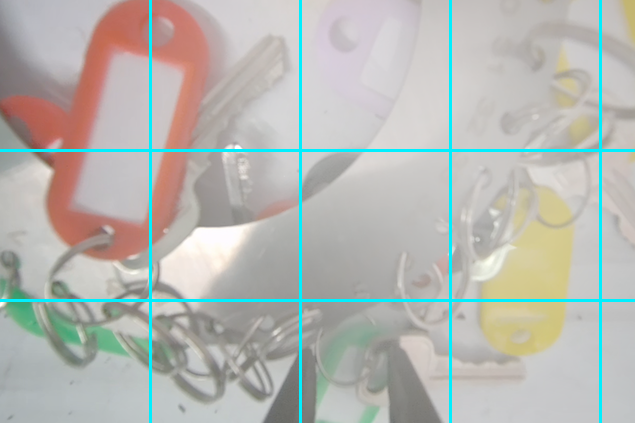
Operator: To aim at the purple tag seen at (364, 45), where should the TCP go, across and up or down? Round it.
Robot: 0 centimeters to the right / 8 centimeters up
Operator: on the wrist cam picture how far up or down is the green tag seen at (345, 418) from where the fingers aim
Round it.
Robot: 3 centimeters down
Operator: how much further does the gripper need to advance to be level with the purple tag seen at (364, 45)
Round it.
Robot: 2 centimeters
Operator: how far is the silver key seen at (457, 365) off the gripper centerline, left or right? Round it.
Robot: 3 centimeters to the right
